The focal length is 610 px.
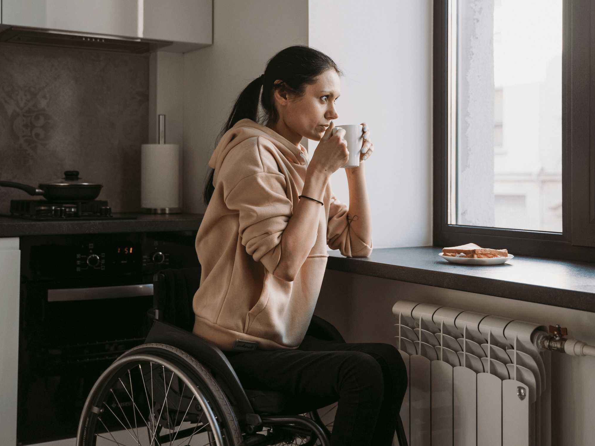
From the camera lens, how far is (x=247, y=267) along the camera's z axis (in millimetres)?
1417

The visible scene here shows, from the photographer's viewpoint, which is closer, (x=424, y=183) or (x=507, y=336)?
(x=507, y=336)

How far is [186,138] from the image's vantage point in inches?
103

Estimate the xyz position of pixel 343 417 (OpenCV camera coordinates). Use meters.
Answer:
(0.09, 0.40, 1.24)

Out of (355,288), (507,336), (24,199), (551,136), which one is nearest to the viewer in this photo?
(507,336)

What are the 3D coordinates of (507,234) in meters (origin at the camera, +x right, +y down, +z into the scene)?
(0.63, 0.03, 1.84)

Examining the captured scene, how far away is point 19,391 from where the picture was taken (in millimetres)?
1859

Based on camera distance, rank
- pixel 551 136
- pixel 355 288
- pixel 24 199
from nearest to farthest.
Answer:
1. pixel 551 136
2. pixel 355 288
3. pixel 24 199

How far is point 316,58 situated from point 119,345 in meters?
1.15

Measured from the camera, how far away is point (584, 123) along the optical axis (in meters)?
1.61

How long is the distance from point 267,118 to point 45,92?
1239 millimetres

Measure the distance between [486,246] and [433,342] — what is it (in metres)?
0.48

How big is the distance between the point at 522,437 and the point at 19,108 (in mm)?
2143

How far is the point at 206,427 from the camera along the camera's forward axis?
4.29 feet

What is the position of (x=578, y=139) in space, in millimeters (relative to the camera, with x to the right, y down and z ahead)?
(750, -222, 1621)

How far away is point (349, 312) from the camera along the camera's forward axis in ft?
6.80

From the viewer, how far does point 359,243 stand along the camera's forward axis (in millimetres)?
1739

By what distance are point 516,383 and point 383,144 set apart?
942mm

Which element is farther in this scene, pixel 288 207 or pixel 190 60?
pixel 190 60

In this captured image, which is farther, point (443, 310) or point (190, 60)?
point (190, 60)

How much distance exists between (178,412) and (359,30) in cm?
127

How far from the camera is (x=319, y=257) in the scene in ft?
5.08

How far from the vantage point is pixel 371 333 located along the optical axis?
6.49ft
